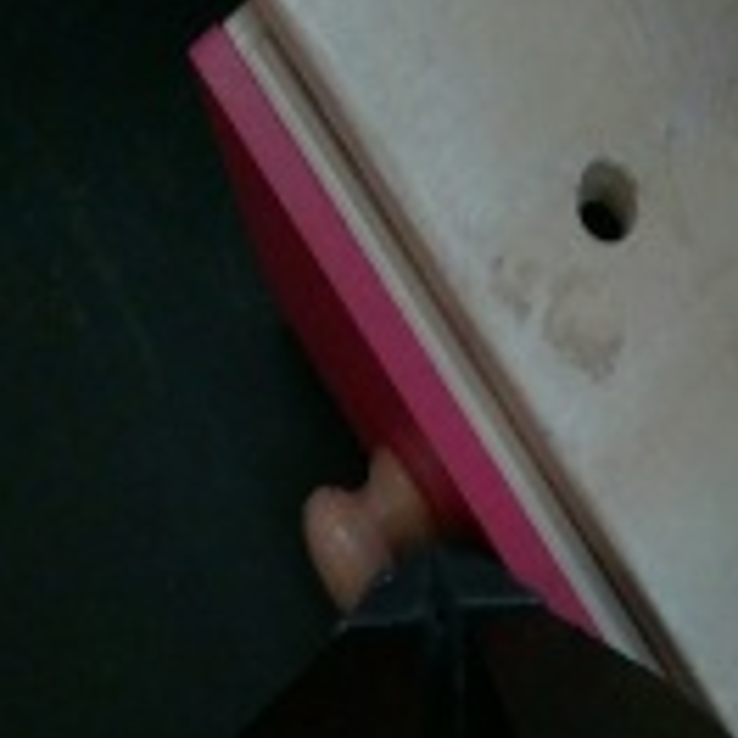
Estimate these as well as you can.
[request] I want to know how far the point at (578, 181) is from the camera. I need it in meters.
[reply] approximately 0.125 m
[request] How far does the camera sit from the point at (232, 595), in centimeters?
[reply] approximately 22.4 cm
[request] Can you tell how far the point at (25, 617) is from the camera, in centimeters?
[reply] approximately 22.5 cm
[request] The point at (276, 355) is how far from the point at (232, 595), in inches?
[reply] approximately 1.9 in
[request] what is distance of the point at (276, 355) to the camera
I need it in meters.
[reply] approximately 0.236 m
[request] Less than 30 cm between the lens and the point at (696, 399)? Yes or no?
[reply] yes
